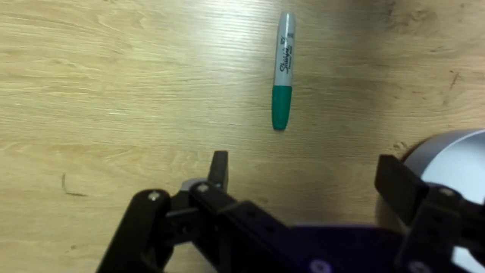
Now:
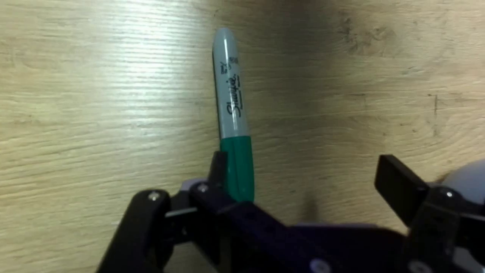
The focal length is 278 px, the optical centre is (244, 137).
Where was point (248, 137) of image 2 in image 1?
[290, 87]
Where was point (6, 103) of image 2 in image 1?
[163, 51]
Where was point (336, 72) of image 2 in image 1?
[369, 46]
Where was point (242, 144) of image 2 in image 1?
[285, 91]
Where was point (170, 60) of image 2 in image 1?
[250, 30]
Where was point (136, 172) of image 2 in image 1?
[223, 98]
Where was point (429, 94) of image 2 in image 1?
[450, 71]
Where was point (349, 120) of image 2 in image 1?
[369, 84]
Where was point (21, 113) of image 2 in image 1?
[170, 57]
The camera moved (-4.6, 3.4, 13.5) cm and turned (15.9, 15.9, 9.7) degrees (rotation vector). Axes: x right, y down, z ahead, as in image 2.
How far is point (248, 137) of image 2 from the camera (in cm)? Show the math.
Match in image 1: (290, 87)
Lens distortion: small
Without the rotation = (290, 87) rotated by (-15.9, -15.9, -9.7) degrees = (210, 165)
Shift in x = 210 - 248 = -38 px
Pixels from centre = 210 - 244 = -34 px
Depth = (focal length * move right - pixels from centre * move ahead) / shift = (278 * (-4.6) - (-34) * 13.5) / (-38) = (-1278.8 - (-459)) / (-38) = -819.8 / (-38) = 21.6 cm
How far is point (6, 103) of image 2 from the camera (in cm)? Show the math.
Match in image 1: (163, 51)
Lens distortion: small
Without the rotation = (163, 51) rotated by (-15.9, -15.9, -9.7) degrees = (66, 148)
Shift in x = 66 - 6 = 60 px
Pixels from centre = 66 - 244 = -178 px
Depth = (focal length * move right - pixels from centre * move ahead) / shift = (278 * (-4.6) - (-178) * 13.5) / 60 = (-1278.8 - (-2403)) / 60 = 1124.2 / 60 = 18.7 cm
